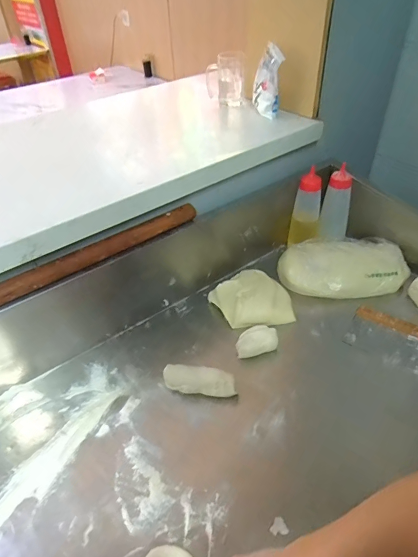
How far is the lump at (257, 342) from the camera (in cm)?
76.6
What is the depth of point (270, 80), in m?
0.912
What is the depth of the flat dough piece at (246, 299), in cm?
84.1
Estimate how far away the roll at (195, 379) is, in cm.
69.7
